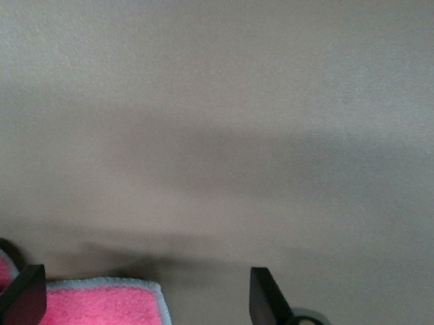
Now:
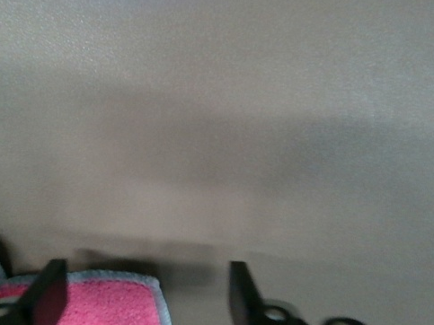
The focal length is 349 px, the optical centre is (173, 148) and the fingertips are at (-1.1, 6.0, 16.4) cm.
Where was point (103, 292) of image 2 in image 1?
[111, 297]
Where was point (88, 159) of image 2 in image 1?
[96, 173]
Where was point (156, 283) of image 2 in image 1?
[158, 288]
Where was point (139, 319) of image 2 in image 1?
[143, 321]
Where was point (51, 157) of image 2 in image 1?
[60, 171]
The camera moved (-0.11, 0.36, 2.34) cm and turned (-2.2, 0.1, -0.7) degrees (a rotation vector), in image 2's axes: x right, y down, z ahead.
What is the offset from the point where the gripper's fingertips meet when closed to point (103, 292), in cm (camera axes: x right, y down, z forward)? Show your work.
Match in image 1: (111, 297)
Lens distortion: small
Corrected for the turn = (111, 297) rotated by (2.2, -0.1, 0.7) degrees = (110, 281)
Parallax in y = 281 − 292 = -11 px
Pixels from centre = 281 − 148 = 133 px
Depth = (focal length × move down − pixels from centre × move ahead) / parallax = (349 × 0.36 − 133 × 2.34) / (-11) = (125.64 − 311.22) / (-11) = -185.58 / (-11) = 16.9 cm
Right of the camera = (x − centre x) × depth / focal length = (103 − 173) × 16.9 / 349 = -3.4 cm
Down from the camera = (y − centre y) × depth / focal length = (292 − 148) × 16.9 / 349 = 7.0 cm
Offset = (right, down, depth) − fingertips = (-3.4, 7.0, 16.9) − (-1.1, 6.0, 16.4) = (-2.3, 1.0, 0.5) cm
If I closed now, would that point be between the fingertips? maybe
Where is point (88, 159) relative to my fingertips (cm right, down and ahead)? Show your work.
Match in image 1: (96, 173)
Lens distortion: small
Corrected for the turn = (96, 173) rotated by (2.2, -0.1, 0.7) degrees = (95, 159)
Parallax in x = 95 − 88 = 7 px, too small to triangulate
Estimated depth ≈ 15.7 cm
Right of the camera = (x − centre x) × depth / focal length = (88 − 173) × 15.7 / 349 = -3.8 cm
Down from the camera = (y − centre y) × depth / focal length = (159 − 148) × 15.7 / 349 = 0.5 cm
Offset = (right, down, depth) − fingertips = (-3.8, 0.5, 15.7) − (-1.1, 6.0, 16.4) = (-2.7, -5.5, -0.7) cm
If I closed now, would that point be between the fingertips? no
